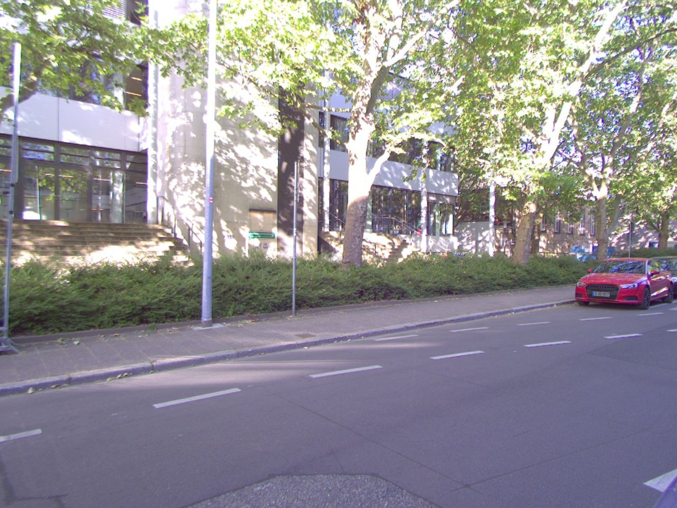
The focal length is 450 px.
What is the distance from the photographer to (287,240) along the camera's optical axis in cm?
1921

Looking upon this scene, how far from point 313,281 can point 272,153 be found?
9.51 metres

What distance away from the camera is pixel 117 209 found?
20168 mm

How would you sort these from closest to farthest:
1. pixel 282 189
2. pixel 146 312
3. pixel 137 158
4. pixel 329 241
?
pixel 146 312, pixel 282 189, pixel 329 241, pixel 137 158

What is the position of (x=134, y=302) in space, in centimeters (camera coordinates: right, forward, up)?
(-356, 777, -81)

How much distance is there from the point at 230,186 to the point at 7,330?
461 inches

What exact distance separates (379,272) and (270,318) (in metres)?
3.73

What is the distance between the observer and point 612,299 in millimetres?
12519

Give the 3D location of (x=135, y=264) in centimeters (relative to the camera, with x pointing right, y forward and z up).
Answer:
(-420, 924, -21)

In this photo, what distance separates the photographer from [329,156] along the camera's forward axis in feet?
71.4

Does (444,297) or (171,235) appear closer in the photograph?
(444,297)

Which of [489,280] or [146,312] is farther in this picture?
[489,280]

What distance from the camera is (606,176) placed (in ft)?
76.8

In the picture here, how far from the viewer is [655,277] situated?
12.9 m

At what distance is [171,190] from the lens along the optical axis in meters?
16.9

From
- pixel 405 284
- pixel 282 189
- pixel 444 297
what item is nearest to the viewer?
pixel 405 284

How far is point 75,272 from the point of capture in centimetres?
831

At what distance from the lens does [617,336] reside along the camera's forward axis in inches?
315

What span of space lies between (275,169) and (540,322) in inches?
488

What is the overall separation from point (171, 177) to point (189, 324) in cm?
1021

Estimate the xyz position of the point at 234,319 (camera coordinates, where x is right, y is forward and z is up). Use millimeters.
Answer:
(-2052, 8837, -1246)

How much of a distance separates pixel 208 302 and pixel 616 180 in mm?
24074

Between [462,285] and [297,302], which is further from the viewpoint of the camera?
[462,285]
